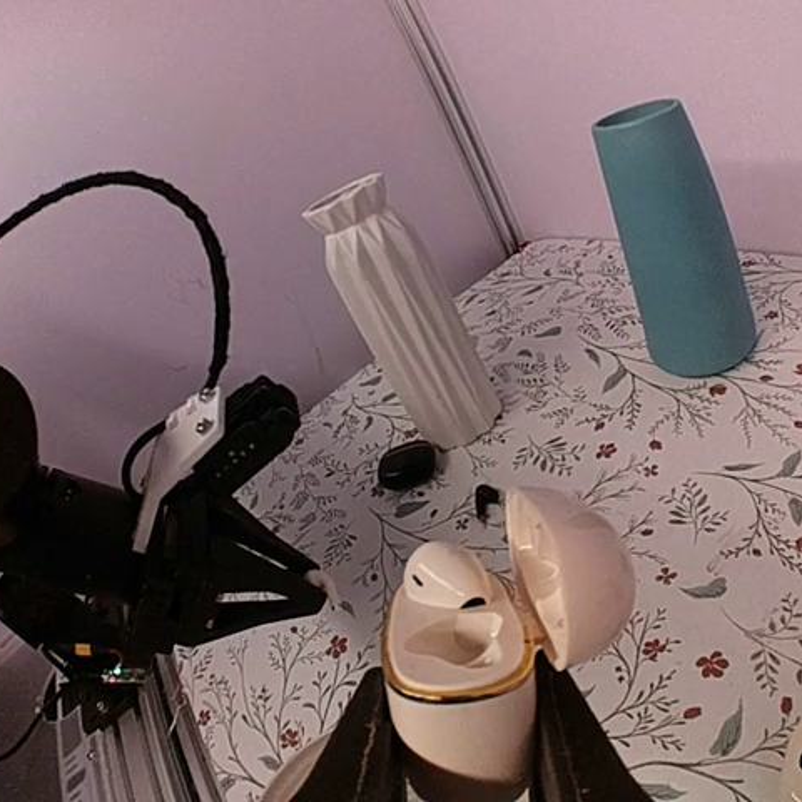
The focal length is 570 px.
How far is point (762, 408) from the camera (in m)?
0.387
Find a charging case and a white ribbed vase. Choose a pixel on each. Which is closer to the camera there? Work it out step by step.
Charging case: at (460, 675), depth ≈ 6.8 cm
White ribbed vase: at (381, 271), depth ≈ 42.2 cm
Comparison: 6.8 < 42.2
Closer: charging case
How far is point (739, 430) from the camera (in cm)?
38.2
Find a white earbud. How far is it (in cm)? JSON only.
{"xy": [448, 577], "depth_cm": 7.6}
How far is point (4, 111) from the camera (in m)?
0.452
